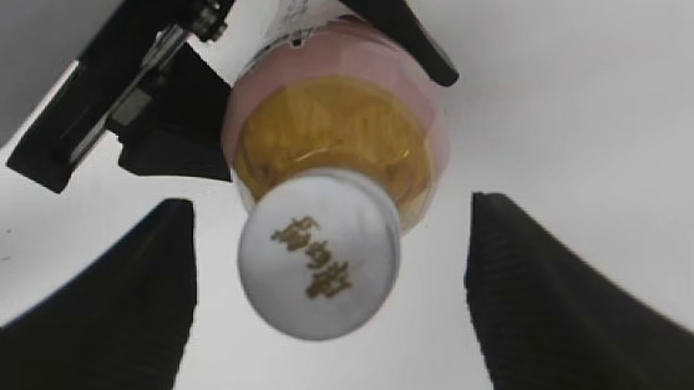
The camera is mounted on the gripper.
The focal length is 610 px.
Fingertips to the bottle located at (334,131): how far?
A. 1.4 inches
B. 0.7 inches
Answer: A
